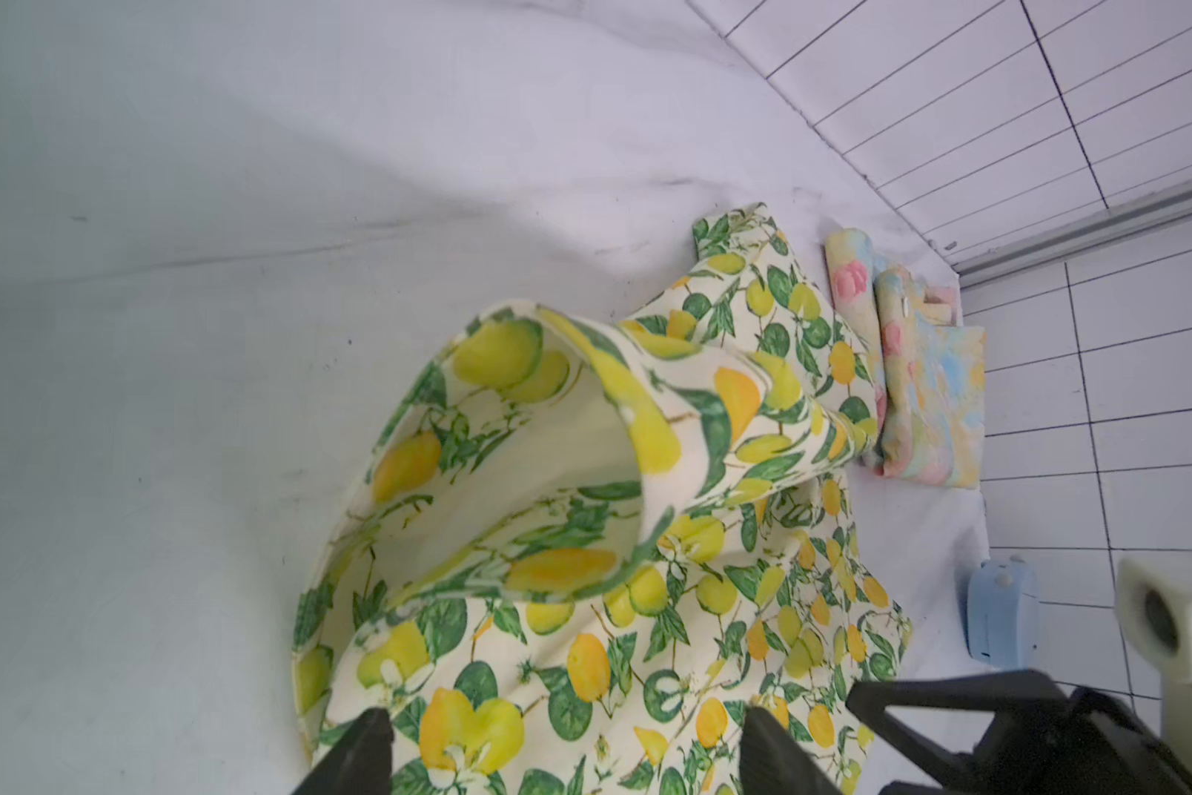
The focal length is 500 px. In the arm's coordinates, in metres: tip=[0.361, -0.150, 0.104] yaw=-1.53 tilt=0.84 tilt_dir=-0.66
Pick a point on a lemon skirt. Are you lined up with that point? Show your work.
Lemon skirt: at (571, 672)
Where the gripper would land if lowered vertically: (399, 650)
Error right in the picture ≈ 0.072 m
Error up in the picture ≈ -0.018 m
Picture right, in the arm's axes = (cos(yaw), sin(yaw)) = (cos(-1.53), sin(-1.53)) = (0.041, -0.999)
Picture up, in the arm's axes = (-sin(yaw), cos(yaw)) = (0.999, 0.041)
Move = error right × picture right + error up × picture up = 0.072 × (0.041, -0.999) + (-0.018) × (0.999, 0.041) = (-0.015, -0.073) m
New position = tip + move = (0.361, -0.150) + (-0.015, -0.073) = (0.346, -0.223) m
Distance to move = √((-0.015)² + (-0.073)²) = 0.075 m
Lined up (within 0.02 m)? 0.075 ≥ 0.02, so no
